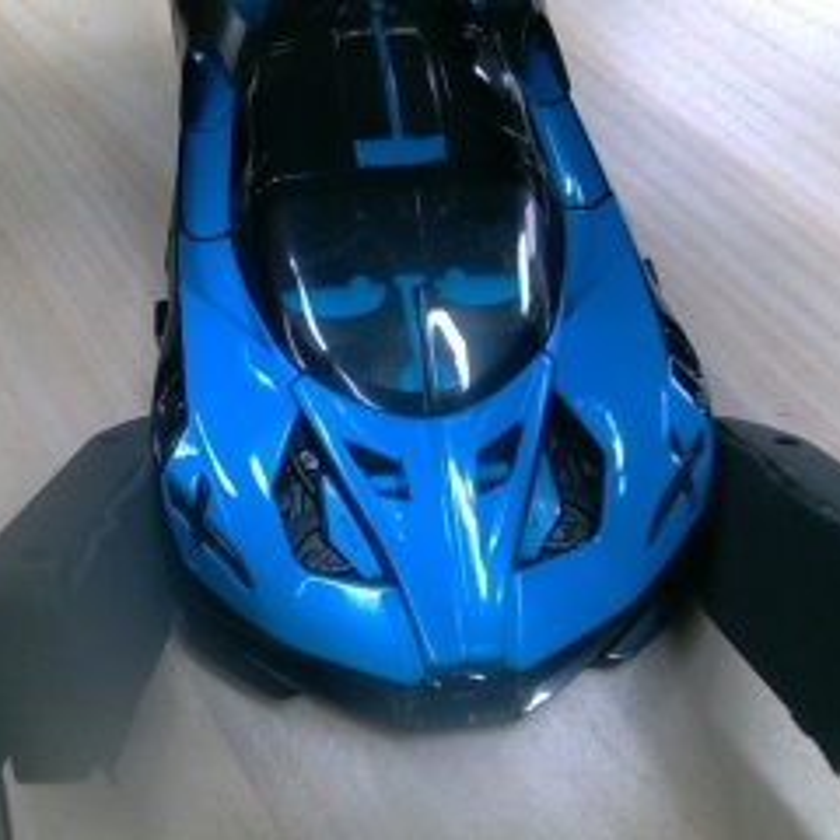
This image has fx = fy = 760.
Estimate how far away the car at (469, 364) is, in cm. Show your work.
Real size ~ 5.9 cm
Edge pixels: (159, 364), (698, 364)
Size in the image = 698 - 159 = 539 px
Depth = focal length * real size / size in the image = 760 * 5.9 / 539 = 8.3 cm
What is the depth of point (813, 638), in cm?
6.9
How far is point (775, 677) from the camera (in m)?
0.074
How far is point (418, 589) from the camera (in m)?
0.082
